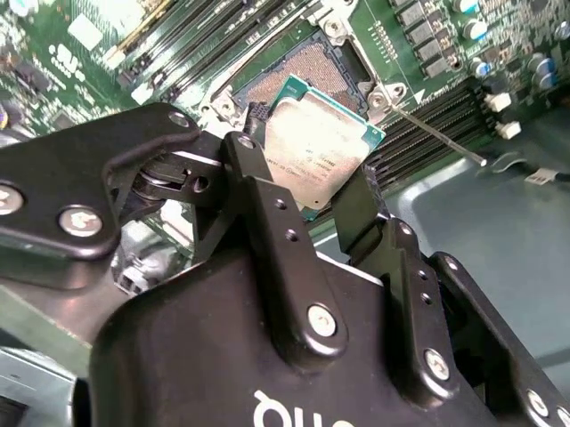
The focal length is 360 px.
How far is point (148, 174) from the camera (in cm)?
10.3
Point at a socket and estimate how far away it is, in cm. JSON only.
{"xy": [307, 70], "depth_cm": 18.9}
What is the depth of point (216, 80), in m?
0.19
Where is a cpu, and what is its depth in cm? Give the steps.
Position in the image: (320, 141)
Opposite edges: (266, 120), (351, 174)
Apparent span = √((351 - 266)² + (174 - 120)²) = 101 px
Physical span ≈ 4.4 cm
Depth = focal length × physical span / apparent span = 360 × 4.4 / 101 = 15.7 cm
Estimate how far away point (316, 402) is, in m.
0.06
